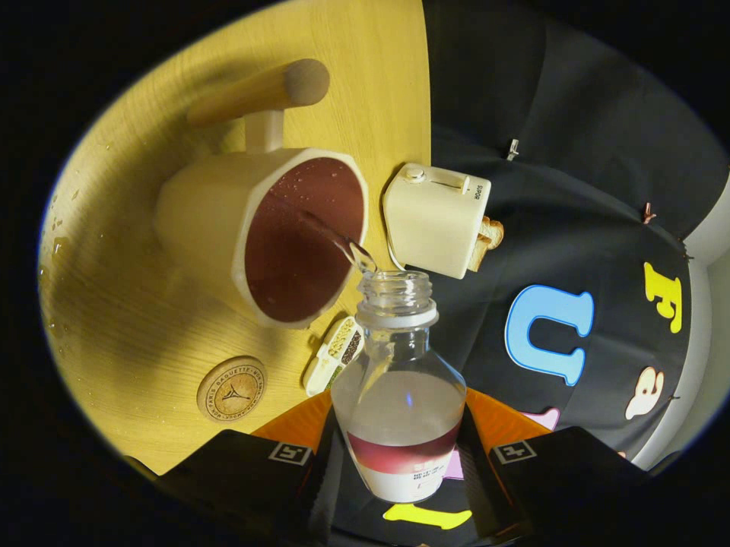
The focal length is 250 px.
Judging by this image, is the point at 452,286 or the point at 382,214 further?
the point at 452,286

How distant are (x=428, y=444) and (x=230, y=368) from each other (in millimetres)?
181

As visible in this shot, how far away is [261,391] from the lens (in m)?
0.229

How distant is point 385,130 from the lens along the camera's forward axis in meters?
0.325

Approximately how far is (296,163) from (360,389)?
99 mm

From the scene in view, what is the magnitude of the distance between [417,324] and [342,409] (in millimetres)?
54

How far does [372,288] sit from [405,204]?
0.946ft

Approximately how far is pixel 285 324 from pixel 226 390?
6.34 inches

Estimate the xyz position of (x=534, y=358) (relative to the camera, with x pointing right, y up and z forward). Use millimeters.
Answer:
(447, -266, 519)

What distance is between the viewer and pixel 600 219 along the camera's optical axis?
2.104 feet

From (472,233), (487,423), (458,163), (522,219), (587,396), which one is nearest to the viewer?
(487,423)

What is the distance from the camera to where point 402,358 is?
0.308ft

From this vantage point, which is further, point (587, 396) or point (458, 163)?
point (458, 163)

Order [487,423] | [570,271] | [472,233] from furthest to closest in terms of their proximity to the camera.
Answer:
[570,271] → [472,233] → [487,423]

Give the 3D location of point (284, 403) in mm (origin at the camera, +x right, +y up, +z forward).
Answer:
(-119, -200, 284)

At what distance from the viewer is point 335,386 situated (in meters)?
0.102

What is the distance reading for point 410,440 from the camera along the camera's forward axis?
76 millimetres

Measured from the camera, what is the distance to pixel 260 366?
22.6 centimetres

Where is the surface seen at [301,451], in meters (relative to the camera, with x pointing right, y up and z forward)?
(-0.026, -0.070, 0.063)

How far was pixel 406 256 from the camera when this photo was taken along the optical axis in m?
0.472

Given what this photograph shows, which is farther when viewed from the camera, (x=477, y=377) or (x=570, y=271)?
(x=570, y=271)

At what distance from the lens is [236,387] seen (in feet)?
0.623

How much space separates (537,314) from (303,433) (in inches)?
27.96
